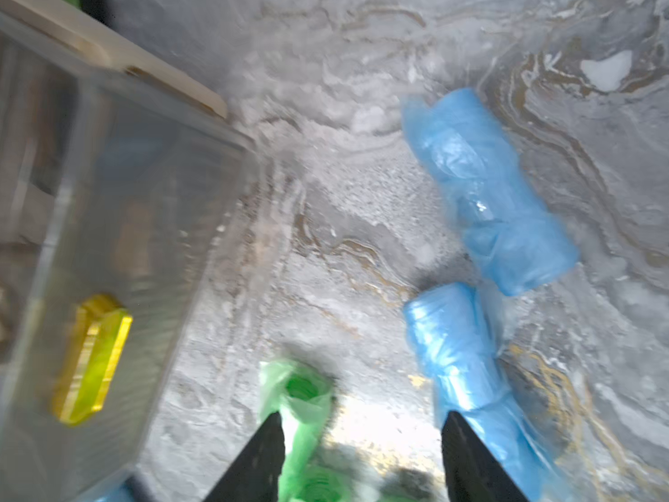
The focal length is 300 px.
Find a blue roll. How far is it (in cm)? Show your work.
Position in the image: (522, 251)
Edges: (433, 106), (542, 283)
Apparent span = sqrt((542 - 433)^2 + (283 - 106)^2) = 208 px
Real span: about 9.5 cm
Depth = focal length * real span / apparent span = 300 * 9.5 / 208 = 13.7 cm
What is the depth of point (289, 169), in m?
0.226
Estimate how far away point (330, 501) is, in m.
0.186
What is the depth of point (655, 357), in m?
0.147
